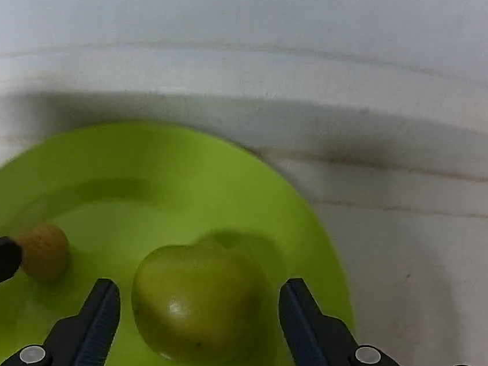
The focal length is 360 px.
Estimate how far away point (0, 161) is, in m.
0.219
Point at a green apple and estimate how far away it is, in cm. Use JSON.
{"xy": [199, 294], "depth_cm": 11.5}
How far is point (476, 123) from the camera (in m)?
0.153
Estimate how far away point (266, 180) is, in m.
0.170
